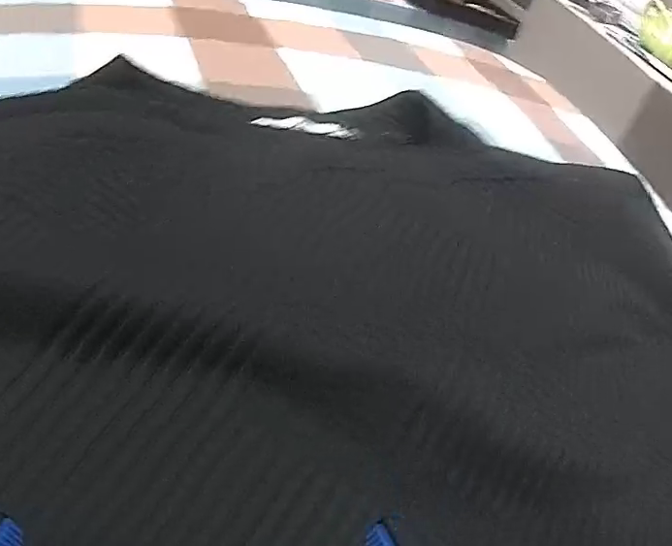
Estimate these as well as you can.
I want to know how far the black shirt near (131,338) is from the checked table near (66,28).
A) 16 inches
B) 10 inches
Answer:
B
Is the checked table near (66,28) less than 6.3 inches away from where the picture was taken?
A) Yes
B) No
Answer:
B
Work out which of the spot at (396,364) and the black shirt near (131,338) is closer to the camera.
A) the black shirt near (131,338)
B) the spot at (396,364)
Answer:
A
